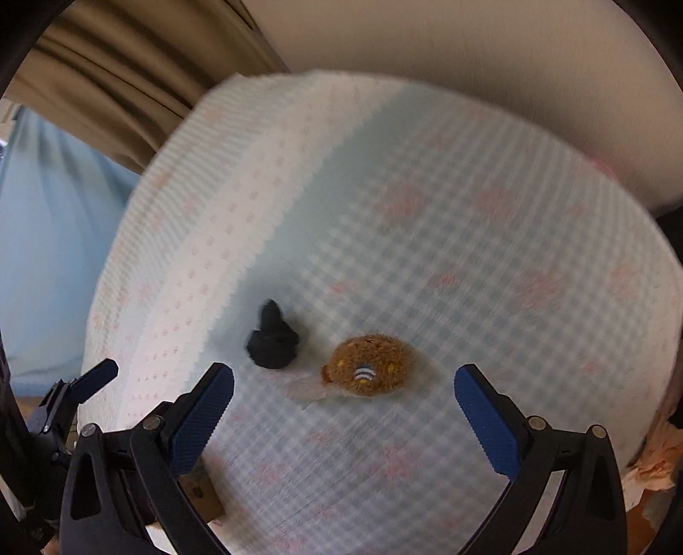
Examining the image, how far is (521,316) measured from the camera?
0.192 metres

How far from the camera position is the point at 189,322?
0.358 m

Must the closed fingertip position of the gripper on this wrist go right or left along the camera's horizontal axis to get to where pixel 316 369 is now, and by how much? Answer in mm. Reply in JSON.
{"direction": "left", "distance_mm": 25}

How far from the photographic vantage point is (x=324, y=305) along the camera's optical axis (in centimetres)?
27.4

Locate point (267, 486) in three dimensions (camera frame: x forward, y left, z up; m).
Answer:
(0.256, 0.091, -0.245)

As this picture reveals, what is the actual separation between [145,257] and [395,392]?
54.9cm

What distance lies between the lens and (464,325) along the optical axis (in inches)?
8.42

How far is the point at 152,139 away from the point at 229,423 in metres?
0.730

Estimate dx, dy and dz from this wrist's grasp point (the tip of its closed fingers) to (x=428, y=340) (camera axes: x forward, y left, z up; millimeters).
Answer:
(96, -79, -6)

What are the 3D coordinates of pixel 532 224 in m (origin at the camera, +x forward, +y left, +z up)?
(0.201, -0.189, 0.067)

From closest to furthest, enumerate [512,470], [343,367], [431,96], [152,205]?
[512,470]
[343,367]
[431,96]
[152,205]

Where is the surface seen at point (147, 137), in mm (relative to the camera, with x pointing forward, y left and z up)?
(477, 525, 424)

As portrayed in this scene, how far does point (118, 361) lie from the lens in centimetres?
45.3

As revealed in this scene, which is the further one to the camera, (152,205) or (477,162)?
(152,205)

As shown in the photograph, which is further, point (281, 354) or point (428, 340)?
point (281, 354)

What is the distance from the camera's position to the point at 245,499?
26.4 cm

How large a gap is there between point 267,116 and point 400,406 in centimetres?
49.3

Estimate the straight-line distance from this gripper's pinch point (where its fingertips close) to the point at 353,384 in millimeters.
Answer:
90

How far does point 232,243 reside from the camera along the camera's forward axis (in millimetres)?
346

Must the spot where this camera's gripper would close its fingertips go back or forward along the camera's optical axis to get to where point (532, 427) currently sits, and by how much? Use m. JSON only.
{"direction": "back", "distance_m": 0.070}

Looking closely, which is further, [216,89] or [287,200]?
[216,89]

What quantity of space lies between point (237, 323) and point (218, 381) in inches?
9.25

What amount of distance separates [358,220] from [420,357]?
15.5cm

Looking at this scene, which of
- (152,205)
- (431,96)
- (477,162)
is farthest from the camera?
(152,205)

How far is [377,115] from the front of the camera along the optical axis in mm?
299

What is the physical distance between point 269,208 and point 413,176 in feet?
0.621

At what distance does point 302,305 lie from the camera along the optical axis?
0.932 feet
